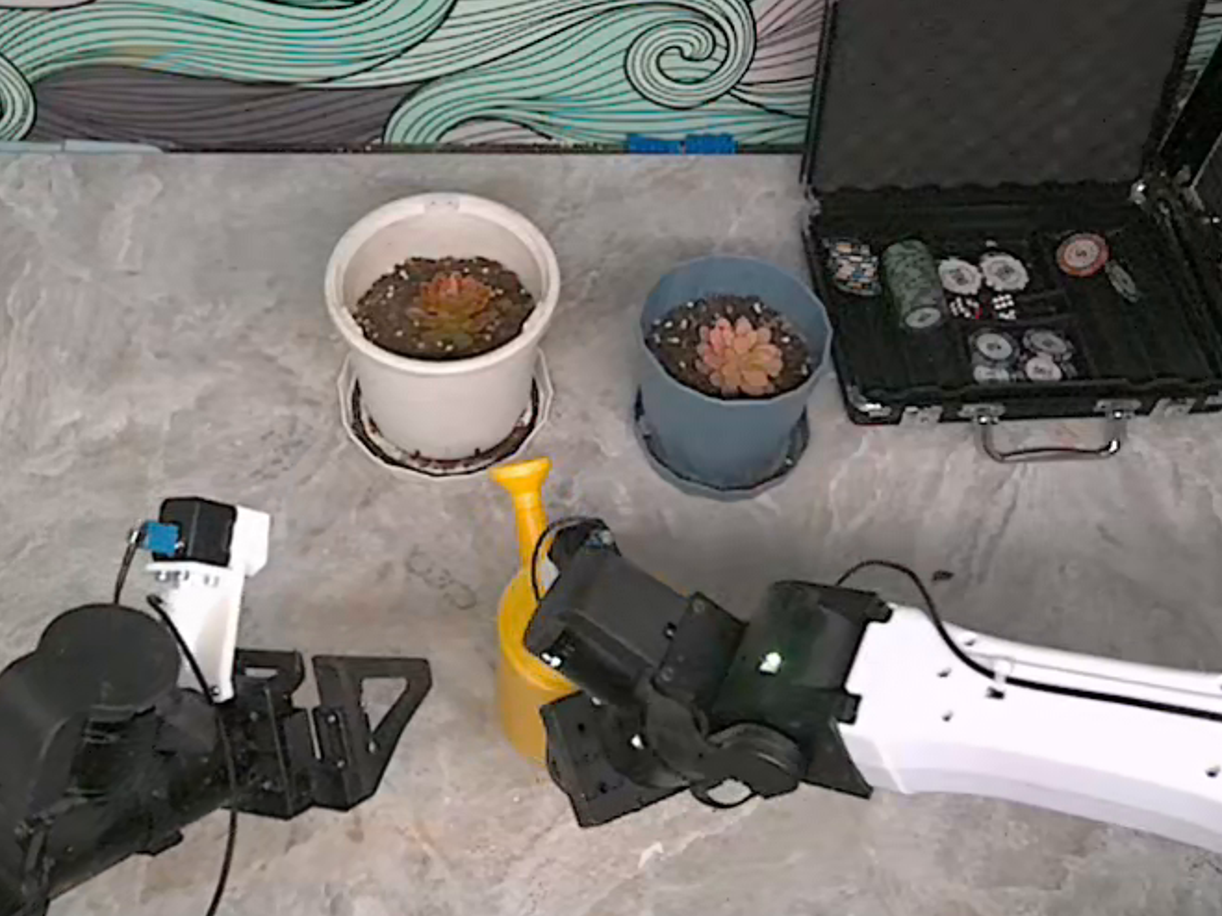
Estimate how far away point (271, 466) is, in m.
1.022
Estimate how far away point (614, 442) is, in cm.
103.5
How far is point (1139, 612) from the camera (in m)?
0.948
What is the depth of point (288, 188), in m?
1.213
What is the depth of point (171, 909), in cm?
82.1
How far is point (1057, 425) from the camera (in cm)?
105.1
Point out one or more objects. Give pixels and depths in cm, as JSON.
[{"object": "black tool case", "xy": [983, 221], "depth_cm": 113.8}, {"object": "blue-grey flower pot", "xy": [714, 444], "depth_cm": 98.2}, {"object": "white flower pot", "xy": [444, 306], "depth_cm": 98.0}, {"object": "red-green succulent", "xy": [445, 308], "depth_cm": 98.0}, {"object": "pink succulent", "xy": [724, 343], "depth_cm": 96.4}]
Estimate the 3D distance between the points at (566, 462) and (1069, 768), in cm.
55.3
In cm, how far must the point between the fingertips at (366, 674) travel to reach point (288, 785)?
10.9
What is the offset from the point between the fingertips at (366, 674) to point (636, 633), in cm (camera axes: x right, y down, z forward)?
13.2, -5.1, -10.7
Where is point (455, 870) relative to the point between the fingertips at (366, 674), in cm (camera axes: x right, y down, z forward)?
4.3, 15.9, 12.2
